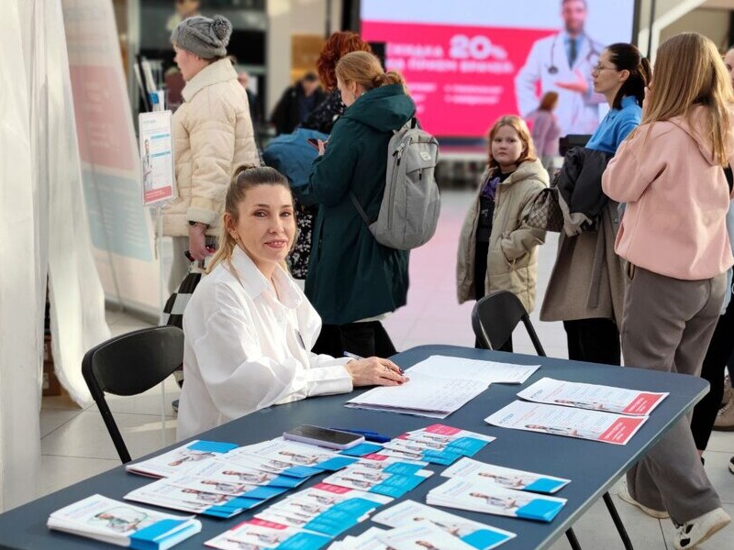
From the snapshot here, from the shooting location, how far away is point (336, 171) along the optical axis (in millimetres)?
3830

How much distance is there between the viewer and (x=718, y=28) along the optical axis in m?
11.1

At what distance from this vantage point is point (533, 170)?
4.20 m

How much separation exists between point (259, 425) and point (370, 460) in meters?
0.34

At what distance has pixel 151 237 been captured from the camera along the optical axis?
19.1 ft

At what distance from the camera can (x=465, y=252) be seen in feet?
14.4

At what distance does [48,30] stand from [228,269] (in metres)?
2.30

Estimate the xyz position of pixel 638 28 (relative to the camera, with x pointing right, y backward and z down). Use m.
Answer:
(2.09, -7.70, -1.90)

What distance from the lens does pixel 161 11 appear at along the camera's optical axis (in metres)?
14.0

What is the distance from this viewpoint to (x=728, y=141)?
294cm

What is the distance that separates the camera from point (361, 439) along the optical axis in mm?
1948

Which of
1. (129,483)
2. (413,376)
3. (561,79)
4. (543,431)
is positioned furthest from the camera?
(561,79)

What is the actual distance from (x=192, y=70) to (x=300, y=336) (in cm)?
210

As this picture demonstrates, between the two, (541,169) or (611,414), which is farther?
(541,169)

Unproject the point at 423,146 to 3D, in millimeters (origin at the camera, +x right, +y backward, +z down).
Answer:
(218, -3867, -498)

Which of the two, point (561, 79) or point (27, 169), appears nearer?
point (27, 169)

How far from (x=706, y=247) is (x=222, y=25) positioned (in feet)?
7.46

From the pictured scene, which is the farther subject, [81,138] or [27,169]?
[81,138]

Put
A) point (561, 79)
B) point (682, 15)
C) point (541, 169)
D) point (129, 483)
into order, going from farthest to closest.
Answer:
1. point (561, 79)
2. point (682, 15)
3. point (541, 169)
4. point (129, 483)

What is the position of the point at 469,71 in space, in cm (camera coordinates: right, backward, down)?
(127, -1240, -252)

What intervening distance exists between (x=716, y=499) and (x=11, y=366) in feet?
6.74

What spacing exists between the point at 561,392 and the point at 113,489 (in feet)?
3.66

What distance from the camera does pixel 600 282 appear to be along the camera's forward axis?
3734mm
